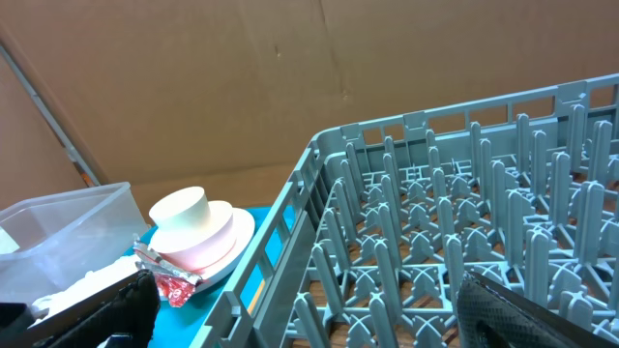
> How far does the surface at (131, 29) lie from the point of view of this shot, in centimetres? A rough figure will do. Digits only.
67
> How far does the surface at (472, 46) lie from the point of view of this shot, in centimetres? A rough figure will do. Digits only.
49
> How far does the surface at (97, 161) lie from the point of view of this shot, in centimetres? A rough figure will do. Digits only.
94
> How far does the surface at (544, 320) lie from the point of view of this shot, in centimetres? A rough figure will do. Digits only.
6
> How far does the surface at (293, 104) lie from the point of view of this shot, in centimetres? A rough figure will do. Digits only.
64
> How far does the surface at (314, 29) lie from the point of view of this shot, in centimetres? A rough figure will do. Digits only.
55
